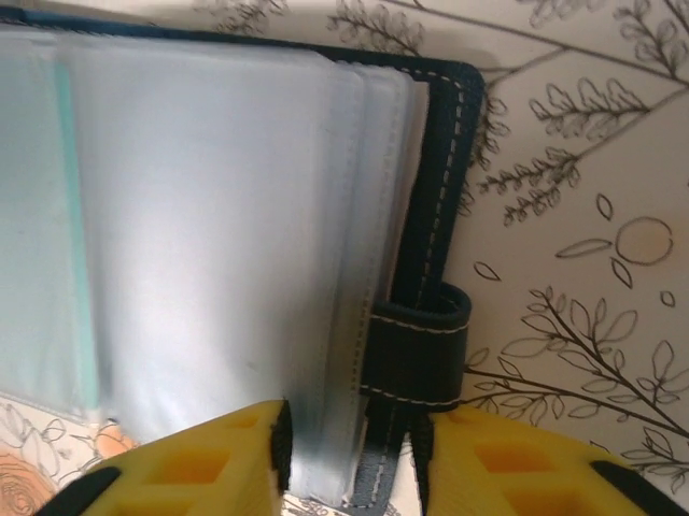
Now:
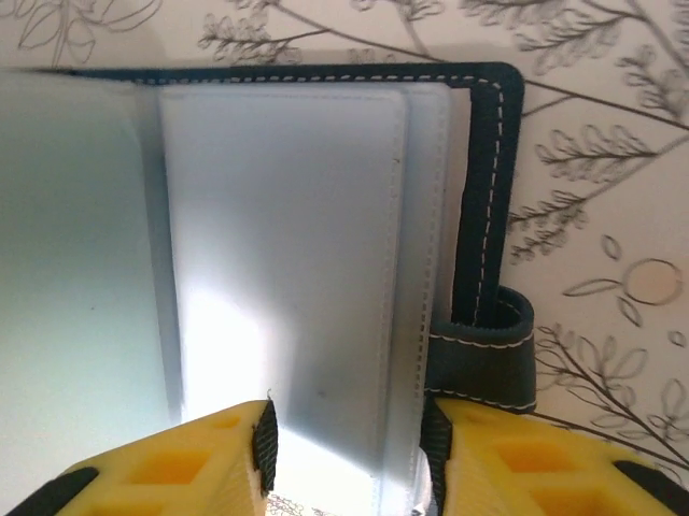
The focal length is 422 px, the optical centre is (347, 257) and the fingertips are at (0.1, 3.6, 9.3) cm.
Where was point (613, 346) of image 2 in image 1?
[604, 309]
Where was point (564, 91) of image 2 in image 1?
[559, 44]
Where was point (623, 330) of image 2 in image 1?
[615, 292]
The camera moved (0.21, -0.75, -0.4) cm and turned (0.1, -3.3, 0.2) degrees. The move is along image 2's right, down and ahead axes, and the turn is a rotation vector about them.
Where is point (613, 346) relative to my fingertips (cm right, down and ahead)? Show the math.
Same point in image 1: (604, 309)
Lens distortion: small
Without the rotation = (604, 309) rotated by (-0.1, 3.3, -0.2) degrees = (639, 311)
Shift in y = 311 − 346 = -35 px
Pixels from centre = 311 − 257 = 54 px
Depth = (focal length × move down − pixels from centre × move ahead) / shift = (422 × (-0.75) − 54 × (-0.4)) / (-35) = (-316.5 − (-21.6)) / (-35) = -294.9 / (-35) = 8.4 cm
Right of the camera = (x − centre x) × depth / focal length = (613 − 347) × 8.4 / 422 = 5.3 cm
Down from the camera = (y − centre y) × depth / focal length = (346 − 257) × 8.4 / 422 = 1.8 cm
Offset = (right, down, depth) − fingertips = (5.3, 1.8, 8.4) − (0.1, 3.6, 9.3) = (5.2, -1.8, -0.9) cm
Between the fingers? no
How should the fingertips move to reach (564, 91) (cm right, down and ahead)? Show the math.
Same point in image 1: (559, 44)
Lens distortion: small
Without the rotation = (559, 44) rotated by (-0.1, 3.3, -0.2) degrees = (589, 37)
Shift in y = 37 − 91 = -54 px
Pixels from centre = 37 − 257 = -220 px
Depth = (focal length × move down − pixels from centre × move ahead) / shift = (422 × (-0.75) − (-220) × (-0.4)) / (-54) = (-316.5 − 88) / (-54) = -404.5 / (-54) = 7.5 cm
Right of the camera = (x − centre x) × depth / focal length = (564 − 347) × 7.5 / 422 = 3.9 cm
Down from the camera = (y − centre y) × depth / focal length = (91 − 257) × 7.5 / 422 = -3.0 cm
Offset = (right, down, depth) − fingertips = (3.9, -3.0, 7.5) − (0.1, 3.6, 9.3) = (3.8, -6.6, -1.8) cm
Between the fingers? no
